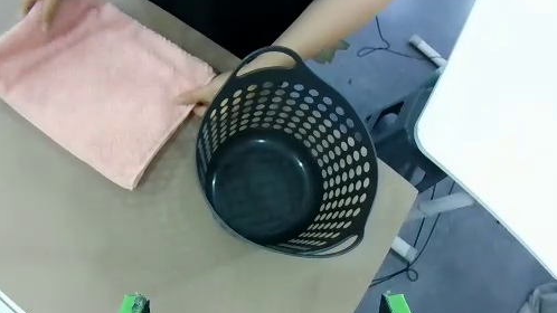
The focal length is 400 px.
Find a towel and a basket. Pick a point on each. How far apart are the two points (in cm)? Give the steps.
Towel: pixel (95, 81), depth ≈ 65.6 cm
Basket: pixel (286, 163), depth ≈ 71.0 cm
Offset across the image ≈ 36.7 cm
Depth offset = 71.0 - 65.6 = 5.4 cm
Total distance = sqrt(offset across the image^2 + depth offset^2) = sqrt(36.7^2 + 5.4^2) = 37.1 cm
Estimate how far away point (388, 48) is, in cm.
186.2
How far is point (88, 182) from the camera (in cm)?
65.2
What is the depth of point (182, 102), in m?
0.658
